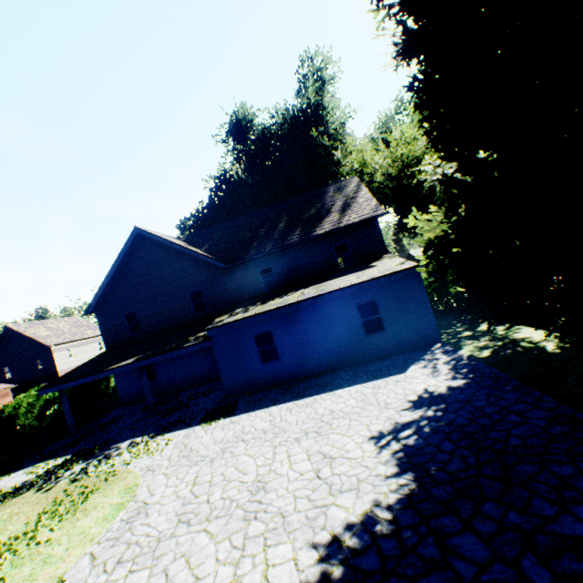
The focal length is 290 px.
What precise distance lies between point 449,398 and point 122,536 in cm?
804

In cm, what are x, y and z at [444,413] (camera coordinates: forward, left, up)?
(692, -364, -289)

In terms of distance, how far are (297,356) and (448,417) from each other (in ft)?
25.2

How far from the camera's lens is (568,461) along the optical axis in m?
4.52

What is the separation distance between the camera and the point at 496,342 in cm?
1042

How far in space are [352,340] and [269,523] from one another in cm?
892

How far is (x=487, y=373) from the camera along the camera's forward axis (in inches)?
324

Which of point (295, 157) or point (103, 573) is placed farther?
point (295, 157)

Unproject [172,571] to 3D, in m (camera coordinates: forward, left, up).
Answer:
(4.73, 1.93, -4.55)

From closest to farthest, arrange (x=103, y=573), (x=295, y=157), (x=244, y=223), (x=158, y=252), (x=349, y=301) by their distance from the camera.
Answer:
(x=103, y=573), (x=349, y=301), (x=158, y=252), (x=244, y=223), (x=295, y=157)

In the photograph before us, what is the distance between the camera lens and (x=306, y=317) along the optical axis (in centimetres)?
1352

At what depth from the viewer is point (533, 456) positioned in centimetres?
482

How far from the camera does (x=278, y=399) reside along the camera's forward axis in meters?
11.5

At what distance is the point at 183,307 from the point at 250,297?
15.6ft

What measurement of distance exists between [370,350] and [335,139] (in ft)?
76.3

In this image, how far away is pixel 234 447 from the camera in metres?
8.48

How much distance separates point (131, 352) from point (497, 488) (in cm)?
1766

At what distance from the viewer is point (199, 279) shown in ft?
63.9

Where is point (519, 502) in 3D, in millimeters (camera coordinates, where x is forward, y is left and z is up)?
(4090, -3202, -2959)

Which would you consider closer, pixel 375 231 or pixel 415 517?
pixel 415 517

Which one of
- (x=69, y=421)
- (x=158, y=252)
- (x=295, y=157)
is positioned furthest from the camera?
(x=295, y=157)

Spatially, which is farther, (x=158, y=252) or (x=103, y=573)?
(x=158, y=252)

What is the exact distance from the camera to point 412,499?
15.4ft
